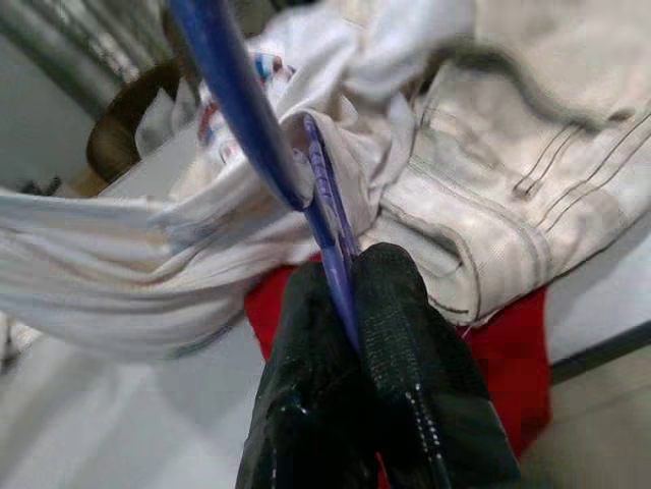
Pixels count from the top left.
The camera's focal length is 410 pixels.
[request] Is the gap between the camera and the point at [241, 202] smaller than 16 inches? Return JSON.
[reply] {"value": true}
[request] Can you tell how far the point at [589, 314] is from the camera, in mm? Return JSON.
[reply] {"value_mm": 168}
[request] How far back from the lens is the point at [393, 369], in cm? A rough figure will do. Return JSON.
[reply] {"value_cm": 6}
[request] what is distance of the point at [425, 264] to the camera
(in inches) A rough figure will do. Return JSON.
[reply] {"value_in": 8}
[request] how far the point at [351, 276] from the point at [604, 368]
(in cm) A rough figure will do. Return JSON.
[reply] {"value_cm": 13}
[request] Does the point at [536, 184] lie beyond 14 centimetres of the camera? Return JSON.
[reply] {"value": true}
